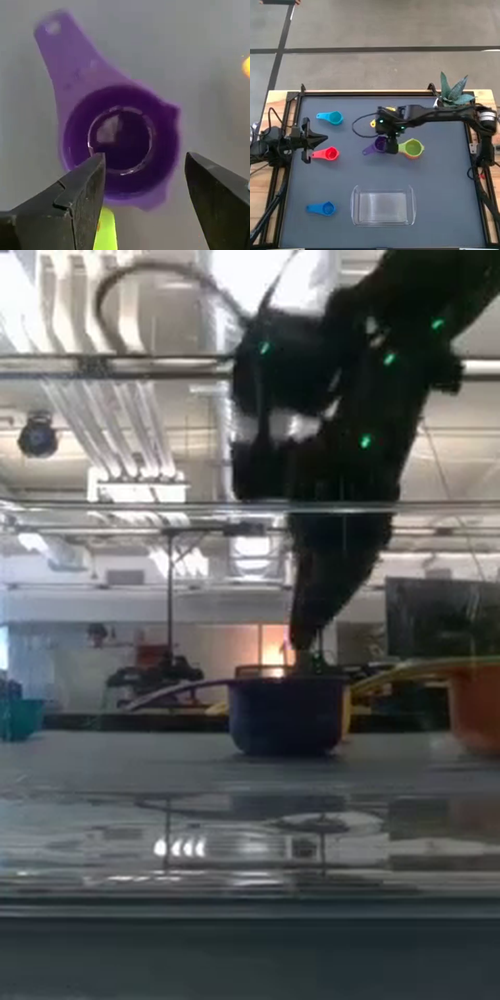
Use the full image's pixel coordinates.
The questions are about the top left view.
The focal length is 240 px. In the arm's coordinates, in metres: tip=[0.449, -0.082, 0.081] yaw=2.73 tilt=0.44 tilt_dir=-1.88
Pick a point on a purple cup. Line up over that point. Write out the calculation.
Purple cup: at (119, 141)
Spot straight below the gripper: (149, 161)
Offset right in the picture ≈ -0.021 m
Offset up in the picture ≈ 0.014 m
Picture right, in the arm's axes = (cos(yaw), sin(yaw)) = (cos(2.73), sin(2.73)) = (-0.916, 0.400)
Picture up, in the arm's axes = (-sin(yaw), cos(yaw)) = (-0.400, -0.916)
Move = offset right * picture right + offset up * picture up = -0.021 * (-0.916, 0.400) + 0.014 * (-0.400, -0.916) = (0.014, -0.021) m
Goal = tip + move = (0.449, -0.082) + (0.014, -0.021) = (0.463, -0.103) m
Length of the move = sqrt(0.014^2 + (-0.021)^2) = 0.025 m
Lined up before the move (within 0.02 m)? 0.025 >= 0.02, so no
